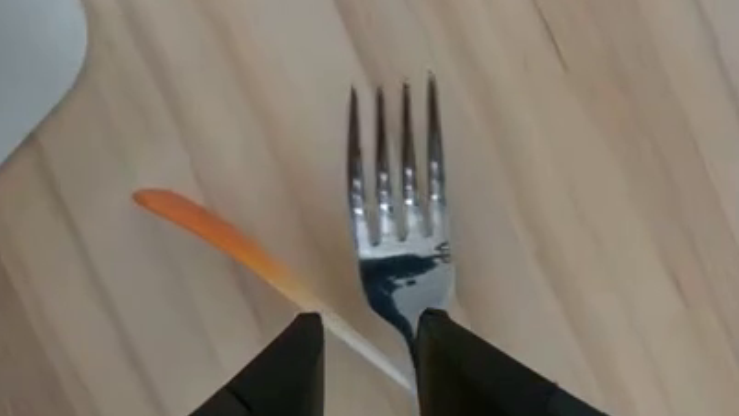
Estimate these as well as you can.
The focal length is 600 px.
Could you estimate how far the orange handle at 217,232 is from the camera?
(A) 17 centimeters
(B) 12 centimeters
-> A
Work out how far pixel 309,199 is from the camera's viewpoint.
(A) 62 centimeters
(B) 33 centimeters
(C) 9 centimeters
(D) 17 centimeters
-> D
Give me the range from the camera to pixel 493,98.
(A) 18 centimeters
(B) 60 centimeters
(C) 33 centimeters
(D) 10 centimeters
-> A
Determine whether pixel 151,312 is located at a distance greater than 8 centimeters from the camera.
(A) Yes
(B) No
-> A
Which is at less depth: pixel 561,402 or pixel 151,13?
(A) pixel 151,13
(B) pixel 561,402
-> B
